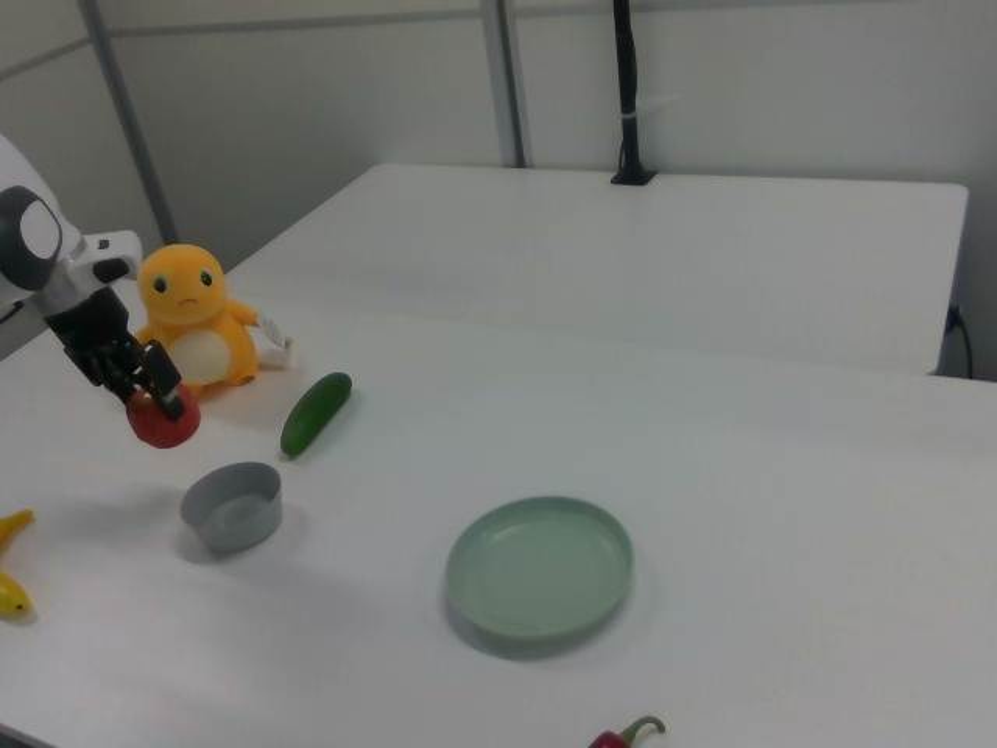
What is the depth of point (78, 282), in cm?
95.9
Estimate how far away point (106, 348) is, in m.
1.030
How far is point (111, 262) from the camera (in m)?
0.966
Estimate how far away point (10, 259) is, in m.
0.836
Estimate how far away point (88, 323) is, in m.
0.988
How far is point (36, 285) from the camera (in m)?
0.869
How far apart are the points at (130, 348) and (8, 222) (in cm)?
21.5
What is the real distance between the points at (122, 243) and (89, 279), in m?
0.051
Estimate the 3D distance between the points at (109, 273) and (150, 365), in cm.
10.7
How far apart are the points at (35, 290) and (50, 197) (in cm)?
12.1
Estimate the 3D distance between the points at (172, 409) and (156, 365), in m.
0.068
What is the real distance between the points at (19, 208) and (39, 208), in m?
0.027
